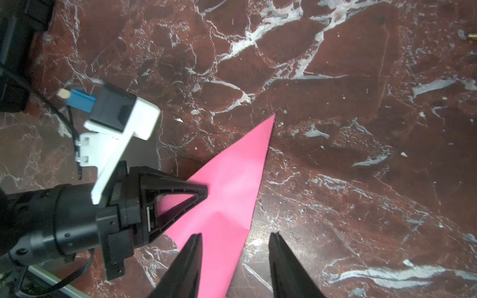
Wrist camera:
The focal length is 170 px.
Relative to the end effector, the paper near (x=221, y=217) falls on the left.
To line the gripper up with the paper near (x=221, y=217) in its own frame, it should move 1.8 centimetres left and 8.9 centimetres down.
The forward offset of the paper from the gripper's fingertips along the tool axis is 9.6 centimetres.
